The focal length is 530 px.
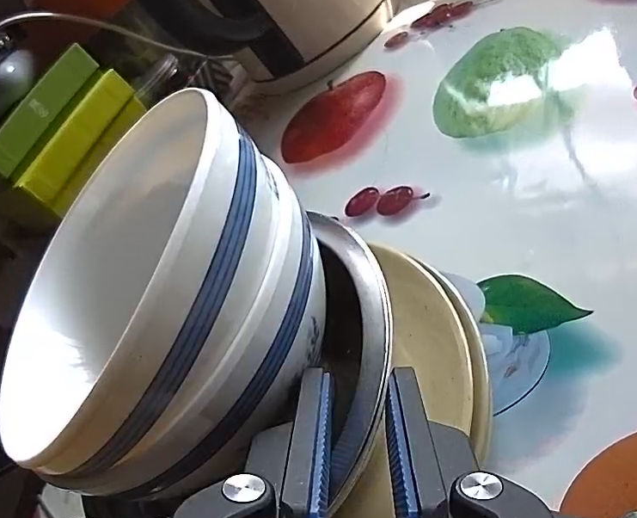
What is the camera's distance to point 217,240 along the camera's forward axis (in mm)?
101

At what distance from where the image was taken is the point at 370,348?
0.125 meters

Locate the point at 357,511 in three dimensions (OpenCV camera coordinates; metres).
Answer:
(0.010, 0.070, 0.135)

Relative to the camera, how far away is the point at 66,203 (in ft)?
1.463

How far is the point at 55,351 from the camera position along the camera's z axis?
0.164m

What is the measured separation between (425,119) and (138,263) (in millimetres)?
169

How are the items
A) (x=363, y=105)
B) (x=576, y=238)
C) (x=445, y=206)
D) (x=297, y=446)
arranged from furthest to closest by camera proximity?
(x=363, y=105) → (x=445, y=206) → (x=576, y=238) → (x=297, y=446)

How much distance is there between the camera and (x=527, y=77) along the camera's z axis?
0.784 feet

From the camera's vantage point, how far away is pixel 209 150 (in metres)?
0.105

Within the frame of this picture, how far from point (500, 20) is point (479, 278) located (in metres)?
0.185

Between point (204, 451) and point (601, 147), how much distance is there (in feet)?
0.592

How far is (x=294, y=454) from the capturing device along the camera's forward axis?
0.293ft

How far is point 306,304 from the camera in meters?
0.121

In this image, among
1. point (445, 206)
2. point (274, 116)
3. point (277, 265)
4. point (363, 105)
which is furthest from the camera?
point (274, 116)

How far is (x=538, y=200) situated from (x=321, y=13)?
0.238 m

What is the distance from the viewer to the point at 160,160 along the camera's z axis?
0.545ft

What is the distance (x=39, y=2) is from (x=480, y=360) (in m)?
0.596

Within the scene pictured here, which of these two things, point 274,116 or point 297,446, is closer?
point 297,446

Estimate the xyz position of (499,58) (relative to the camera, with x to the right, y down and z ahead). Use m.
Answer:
(0.098, -0.110, 0.262)

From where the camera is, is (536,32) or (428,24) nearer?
(536,32)

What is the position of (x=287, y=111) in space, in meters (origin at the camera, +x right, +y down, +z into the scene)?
(-0.024, -0.109, 0.383)

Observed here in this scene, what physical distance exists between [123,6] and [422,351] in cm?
50.9

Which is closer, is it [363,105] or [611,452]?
[611,452]
